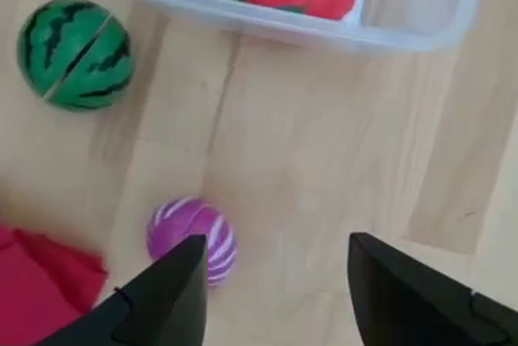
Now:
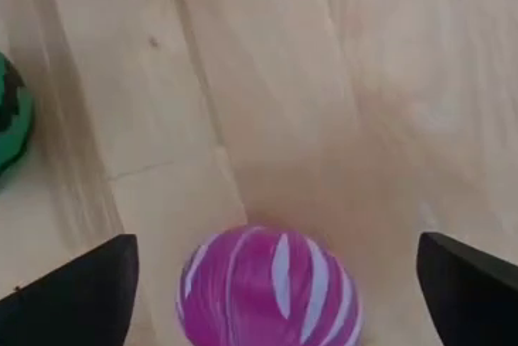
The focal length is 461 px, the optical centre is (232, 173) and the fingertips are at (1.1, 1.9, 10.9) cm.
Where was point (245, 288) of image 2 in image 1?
[195, 230]
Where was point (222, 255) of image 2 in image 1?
[189, 211]
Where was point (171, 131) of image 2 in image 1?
[186, 133]
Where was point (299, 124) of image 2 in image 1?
[248, 169]
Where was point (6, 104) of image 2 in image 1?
[127, 78]
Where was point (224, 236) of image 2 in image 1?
[193, 202]
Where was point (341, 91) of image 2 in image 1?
[276, 166]
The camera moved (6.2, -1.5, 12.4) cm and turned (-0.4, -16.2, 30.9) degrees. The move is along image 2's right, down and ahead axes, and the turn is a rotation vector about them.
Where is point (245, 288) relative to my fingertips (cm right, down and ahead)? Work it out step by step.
In image 1: (195, 230)
Lens distortion: small
Corrected for the turn = (195, 230) rotated by (0.4, 16.2, -30.9) degrees = (355, 204)
Disparity in x = 355 − 245 = 110 px
Pixels from centre = 355 − 232 = 123 px
Depth = (focal length × move right − pixels from centre × move ahead) / disparity = (461 × 6.2 − 123 × 12.4) / 110 = (2858.2 − 1525.2) / 110 = 1333 / 110 = 12.1 cm
Right of the camera = (x − centre x) × depth / focal length = (245 − 232) × 12.1 / 461 = 0.3 cm
Down from the camera = (y − centre y) × depth / focal length = (288 − 173) × 12.1 / 461 = 3.0 cm
Offset = (right, down, depth) − fingertips = (0.3, 3.0, 12.1) − (1.1, 1.9, 10.9) = (-0.8, 1.1, 1.2) cm
Would the fingertips close on that exact spot? maybe
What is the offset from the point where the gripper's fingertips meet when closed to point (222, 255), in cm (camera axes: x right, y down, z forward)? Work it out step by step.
In image 1: (189, 211)
Lens distortion: small
Corrected for the turn = (189, 211) rotated by (0.4, 16.2, -30.9) degrees = (340, 191)
Disparity in x = 340 − 222 = 118 px
Pixels from centre = 340 − 232 = 108 px
Depth = (focal length × move right − pixels from centre × move ahead) / disparity = (461 × 6.2 − 108 × 12.4) / 118 = (2858.2 − 1339.2) / 118 = 1519 / 118 = 12.9 cm
Right of the camera = (x − centre x) × depth / focal length = (222 − 232) × 12.9 / 461 = -0.3 cm
Down from the camera = (y − centre y) × depth / focal length = (255 − 173) × 12.9 / 461 = 2.3 cm
Offset = (right, down, depth) − fingertips = (-0.3, 2.3, 12.9) − (1.1, 1.9, 10.9) = (-1.4, 0.4, 2.0) cm
Would the fingertips close on that exact spot? no
